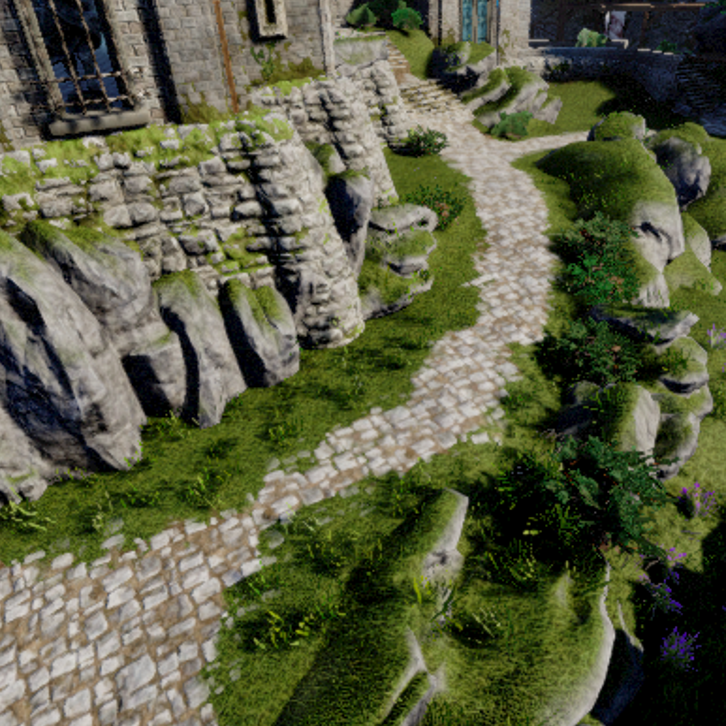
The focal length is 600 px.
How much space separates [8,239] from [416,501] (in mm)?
8253

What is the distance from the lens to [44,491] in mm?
11313

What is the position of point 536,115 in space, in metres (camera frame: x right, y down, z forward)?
(8.63, -12.23, 28.73)

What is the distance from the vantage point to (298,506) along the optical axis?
34.6ft

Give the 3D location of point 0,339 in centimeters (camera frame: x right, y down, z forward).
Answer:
(-606, -42, 1056)

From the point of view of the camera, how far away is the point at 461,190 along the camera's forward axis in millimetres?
20382

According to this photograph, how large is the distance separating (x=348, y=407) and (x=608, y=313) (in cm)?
684

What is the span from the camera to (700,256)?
1977cm

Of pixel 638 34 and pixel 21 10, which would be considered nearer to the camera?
pixel 21 10

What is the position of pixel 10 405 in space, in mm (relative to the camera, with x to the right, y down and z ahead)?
(-6059, 706, 10867)

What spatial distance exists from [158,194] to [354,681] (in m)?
9.43

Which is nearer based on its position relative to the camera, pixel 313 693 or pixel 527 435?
pixel 313 693

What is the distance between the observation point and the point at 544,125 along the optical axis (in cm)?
2860

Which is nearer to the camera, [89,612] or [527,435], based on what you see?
[89,612]

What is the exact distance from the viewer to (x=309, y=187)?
42.9ft

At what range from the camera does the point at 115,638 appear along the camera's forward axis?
29.8 ft

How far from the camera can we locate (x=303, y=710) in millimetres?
7653

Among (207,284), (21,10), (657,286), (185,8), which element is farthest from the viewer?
(657,286)

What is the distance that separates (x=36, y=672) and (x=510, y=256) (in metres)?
14.1

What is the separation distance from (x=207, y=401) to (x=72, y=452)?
2526 millimetres

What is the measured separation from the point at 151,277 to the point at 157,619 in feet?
22.0

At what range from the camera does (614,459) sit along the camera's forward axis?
9.87 m

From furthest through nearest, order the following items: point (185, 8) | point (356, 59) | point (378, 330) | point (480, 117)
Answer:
point (480, 117) > point (356, 59) > point (378, 330) > point (185, 8)
